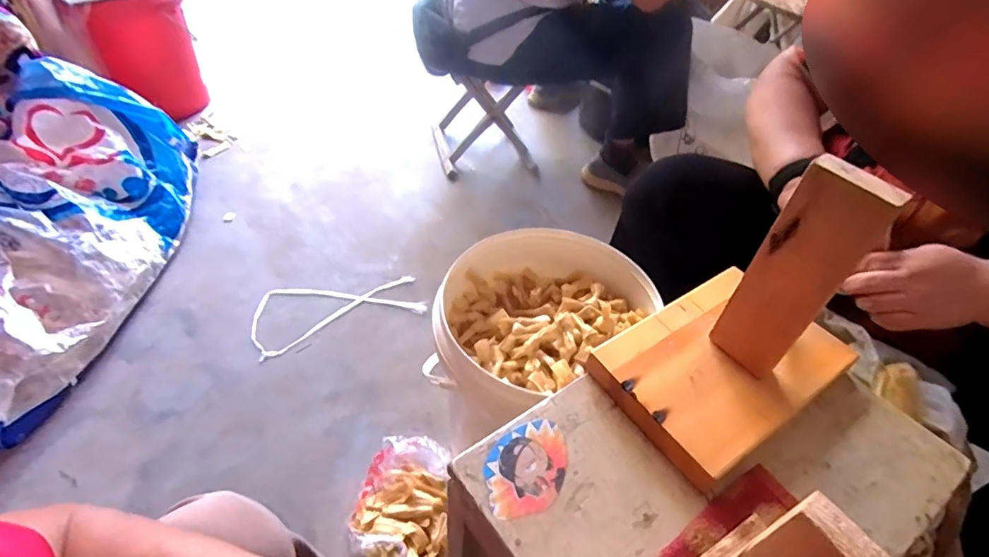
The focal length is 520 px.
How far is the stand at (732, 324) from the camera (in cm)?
41.4
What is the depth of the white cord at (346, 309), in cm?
112.3
